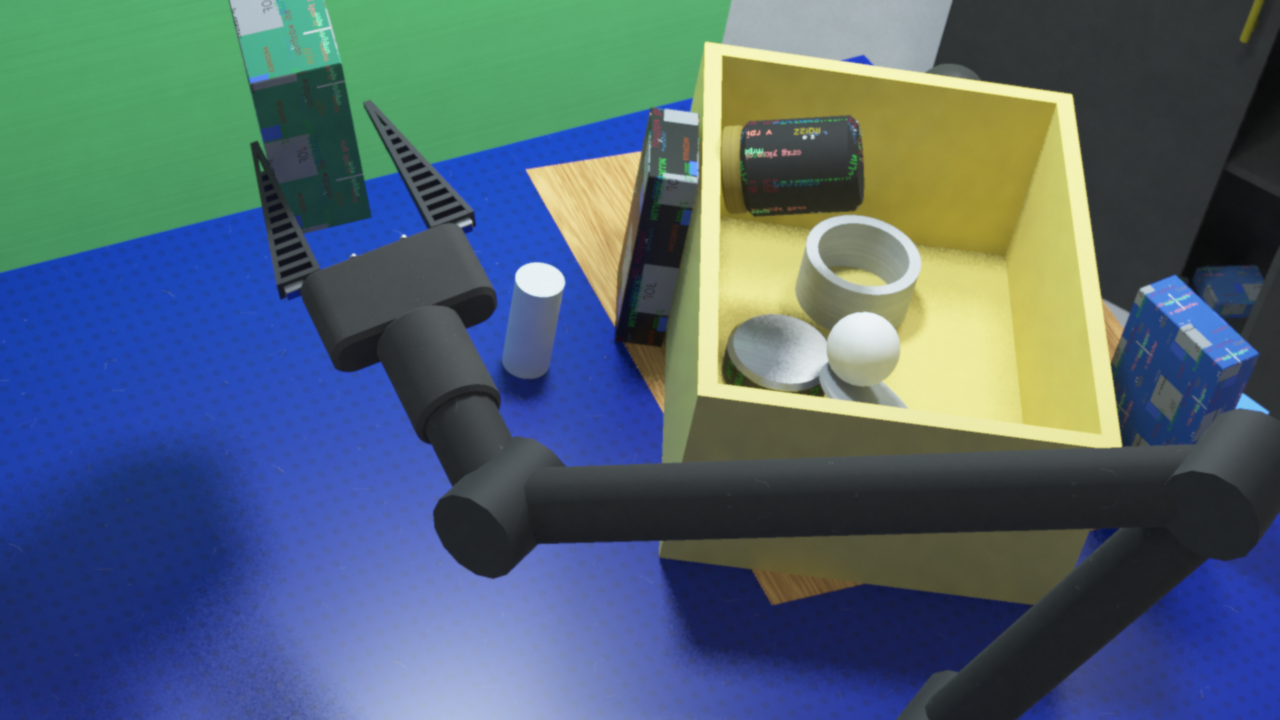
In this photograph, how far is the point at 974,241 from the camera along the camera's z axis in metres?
2.213

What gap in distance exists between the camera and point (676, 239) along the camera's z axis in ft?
6.567

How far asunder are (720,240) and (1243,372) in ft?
1.520

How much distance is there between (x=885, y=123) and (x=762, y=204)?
0.187 metres

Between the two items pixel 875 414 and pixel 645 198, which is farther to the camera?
pixel 645 198

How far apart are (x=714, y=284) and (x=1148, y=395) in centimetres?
35.7

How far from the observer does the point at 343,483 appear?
6.323 ft

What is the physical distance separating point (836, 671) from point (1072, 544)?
196 millimetres

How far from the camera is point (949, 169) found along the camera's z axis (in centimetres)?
215.9

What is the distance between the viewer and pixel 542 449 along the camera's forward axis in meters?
1.554

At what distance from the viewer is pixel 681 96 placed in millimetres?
2659

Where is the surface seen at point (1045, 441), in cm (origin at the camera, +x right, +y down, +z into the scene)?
(28.2, 5.7, 182.7)

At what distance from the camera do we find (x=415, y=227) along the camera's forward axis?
2139 mm

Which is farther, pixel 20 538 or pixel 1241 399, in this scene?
pixel 1241 399

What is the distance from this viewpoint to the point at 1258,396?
3223mm

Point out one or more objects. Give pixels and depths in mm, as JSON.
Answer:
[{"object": "ball", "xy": [863, 349], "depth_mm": 1990}]

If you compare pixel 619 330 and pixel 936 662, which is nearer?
pixel 936 662

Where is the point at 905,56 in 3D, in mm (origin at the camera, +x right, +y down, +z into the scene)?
(401, -458, 3967)
